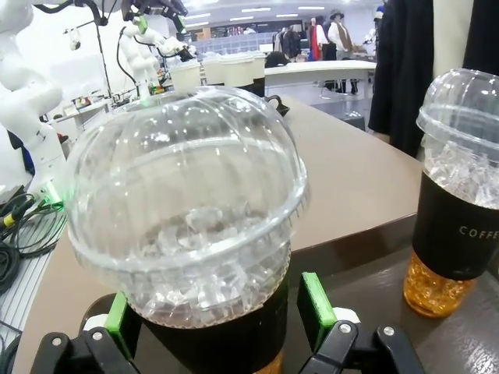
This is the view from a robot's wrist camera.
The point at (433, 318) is 0 millimeters above the table.
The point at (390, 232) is 19 millimeters above the table.
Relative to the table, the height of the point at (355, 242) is 21 millimeters.
